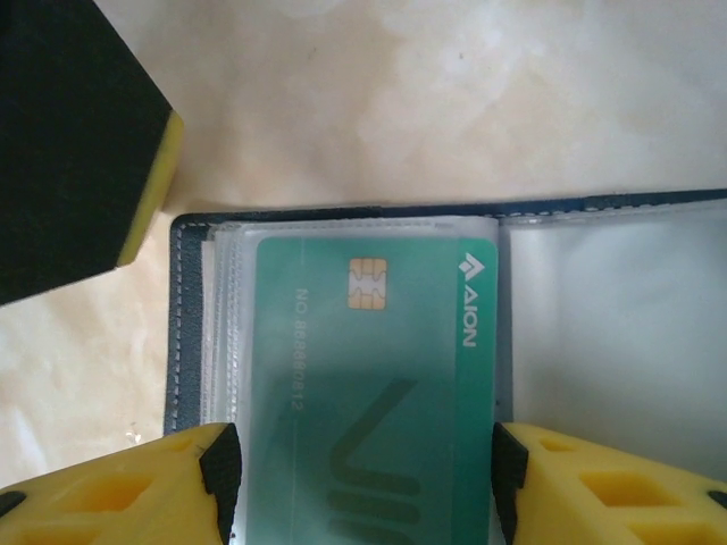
The open holder near (187, 328) lies at a distance from the teal card near (375, 375) of about 0.06 meters.
Point (297, 59) lies at a distance from point (118, 442) of about 0.12 meters.
Point (660, 117) lies at a distance from point (56, 32) of about 0.11 meters.
Point (604, 455) lies at a distance from point (118, 282) of about 0.13 meters.
Of the teal card near (375, 375) and the open holder near (187, 328), the one in front from the camera's view is the teal card.
Along the camera's viewing axis, point (297, 59) is 0.12 meters out.
In the depth comparison of point (118, 442) and point (660, 117), the closer one is point (660, 117).
Point (56, 32) lies at roughly 0.07 meters from the camera.
